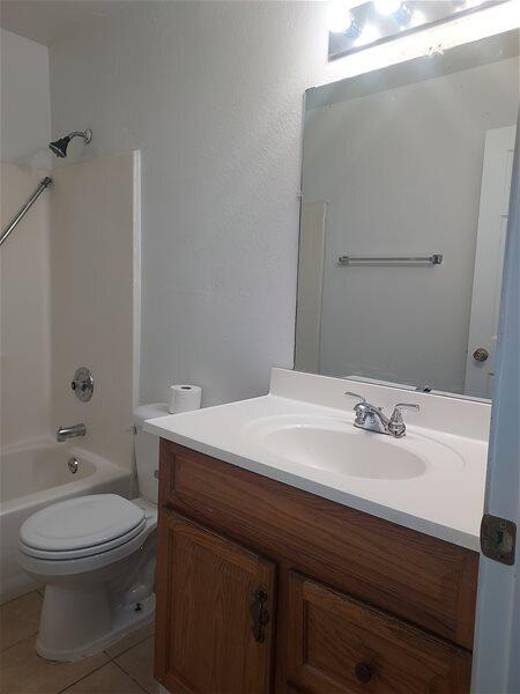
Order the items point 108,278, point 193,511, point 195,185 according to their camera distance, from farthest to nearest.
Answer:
point 108,278, point 195,185, point 193,511

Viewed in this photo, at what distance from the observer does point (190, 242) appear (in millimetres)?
1748

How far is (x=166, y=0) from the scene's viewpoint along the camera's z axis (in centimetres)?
175

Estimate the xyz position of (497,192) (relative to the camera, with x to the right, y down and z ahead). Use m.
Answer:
(0.55, -0.36, 1.08)

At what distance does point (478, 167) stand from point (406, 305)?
0.37 metres

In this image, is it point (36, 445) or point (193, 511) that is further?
point (36, 445)

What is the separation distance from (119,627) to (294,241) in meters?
1.46

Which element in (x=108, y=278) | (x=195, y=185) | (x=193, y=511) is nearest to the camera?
(x=193, y=511)

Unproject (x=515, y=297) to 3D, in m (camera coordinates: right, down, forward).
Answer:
(0.24, -0.05, 0.45)

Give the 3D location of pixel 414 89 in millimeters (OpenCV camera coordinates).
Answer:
(396, -661, 1203)

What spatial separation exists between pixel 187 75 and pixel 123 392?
4.20ft

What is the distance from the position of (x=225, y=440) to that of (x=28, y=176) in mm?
1937

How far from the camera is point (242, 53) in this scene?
60.5 inches

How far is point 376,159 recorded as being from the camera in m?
1.29

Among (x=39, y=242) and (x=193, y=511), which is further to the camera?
(x=39, y=242)

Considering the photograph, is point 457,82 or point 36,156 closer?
point 457,82

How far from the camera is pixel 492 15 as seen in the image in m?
1.07

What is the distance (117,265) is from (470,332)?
1.47 m

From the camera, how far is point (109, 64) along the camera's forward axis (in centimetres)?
200

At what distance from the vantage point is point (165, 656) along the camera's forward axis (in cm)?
119

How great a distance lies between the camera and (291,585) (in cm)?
91

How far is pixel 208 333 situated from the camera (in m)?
1.72

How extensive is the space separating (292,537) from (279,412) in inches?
17.4
